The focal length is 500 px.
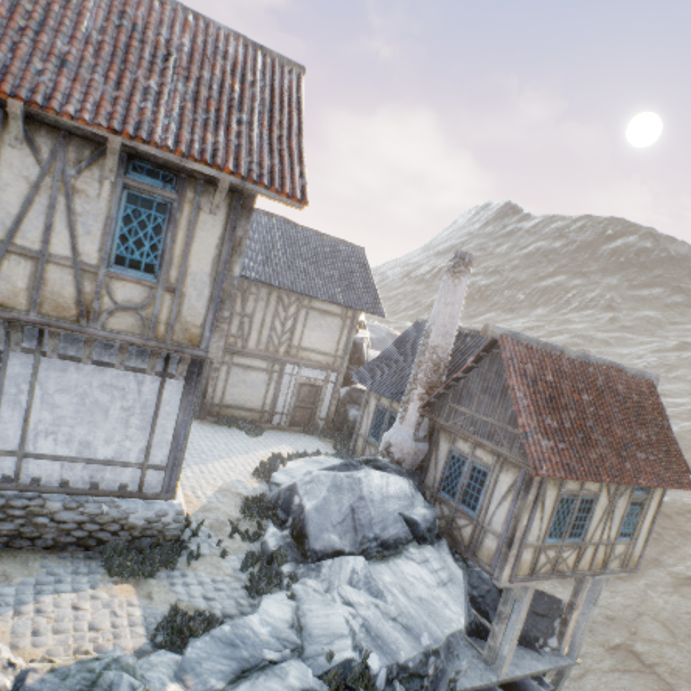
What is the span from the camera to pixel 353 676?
6.96 meters

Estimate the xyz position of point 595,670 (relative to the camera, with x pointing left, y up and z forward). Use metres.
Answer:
(-12.61, -16.36, 23.02)

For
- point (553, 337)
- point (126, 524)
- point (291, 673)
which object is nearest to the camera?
point (291, 673)

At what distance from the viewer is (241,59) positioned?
33.3 ft

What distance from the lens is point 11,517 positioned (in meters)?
8.47

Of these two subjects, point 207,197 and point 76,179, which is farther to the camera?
point 207,197

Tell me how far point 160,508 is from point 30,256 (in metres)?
4.88

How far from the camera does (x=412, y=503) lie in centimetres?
1314

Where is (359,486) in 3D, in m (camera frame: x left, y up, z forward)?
(-0.38, -3.62, 12.26)

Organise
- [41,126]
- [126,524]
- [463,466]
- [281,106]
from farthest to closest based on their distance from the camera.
[463,466], [281,106], [126,524], [41,126]

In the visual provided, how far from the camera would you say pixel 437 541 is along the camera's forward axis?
42.5 feet

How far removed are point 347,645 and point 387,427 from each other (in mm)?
10881

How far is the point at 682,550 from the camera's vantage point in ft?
103

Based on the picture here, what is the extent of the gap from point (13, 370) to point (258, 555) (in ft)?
18.6

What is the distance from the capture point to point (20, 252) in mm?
7725

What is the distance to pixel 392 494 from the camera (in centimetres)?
1278

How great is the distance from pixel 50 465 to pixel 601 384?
1402 cm

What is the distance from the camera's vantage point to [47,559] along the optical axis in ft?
27.8

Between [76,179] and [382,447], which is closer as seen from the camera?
[76,179]

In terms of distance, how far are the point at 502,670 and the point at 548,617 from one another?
322cm

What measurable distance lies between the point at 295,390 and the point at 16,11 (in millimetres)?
15386

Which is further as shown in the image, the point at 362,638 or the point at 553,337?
the point at 553,337

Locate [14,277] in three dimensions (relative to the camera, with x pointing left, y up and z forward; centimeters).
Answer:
(491, 97, 776)
